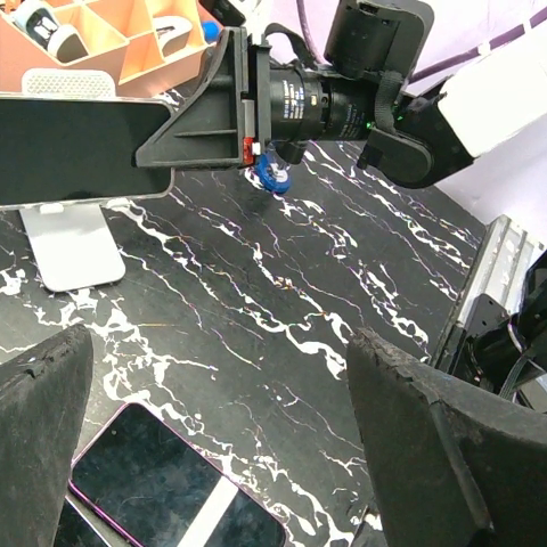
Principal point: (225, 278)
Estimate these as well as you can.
Query: Taking the point where the gripper's fingers meet when closed as the origin, give the x, y, z location of the phone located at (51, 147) in mm along the camera axes, x forward, y right, z up.
Result: (187, -117, 107)
